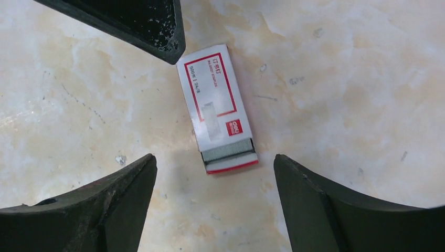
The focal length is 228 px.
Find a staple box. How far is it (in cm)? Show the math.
Position in the image: (215, 100)
Edge pixels: (200, 50), (232, 169)
Apparent size = √((232 - 200)² + (169 - 50)²) = 123 px
Physical size ≈ 8.6 cm
Depth = focal length · physical size / apparent size = 228 · 8.6 / 123 = 15.9 cm
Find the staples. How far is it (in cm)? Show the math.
Position in the image: (228, 150)
Edge pixels: (202, 158), (253, 144)
Apparent size = √((253 - 202)² + (158 - 144)²) = 53 px
Physical size ≈ 3.6 cm
Depth = focal length · physical size / apparent size = 228 · 3.6 / 53 = 15.5 cm
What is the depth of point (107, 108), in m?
0.18
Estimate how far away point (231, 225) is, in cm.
16.7
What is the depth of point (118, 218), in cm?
9.3
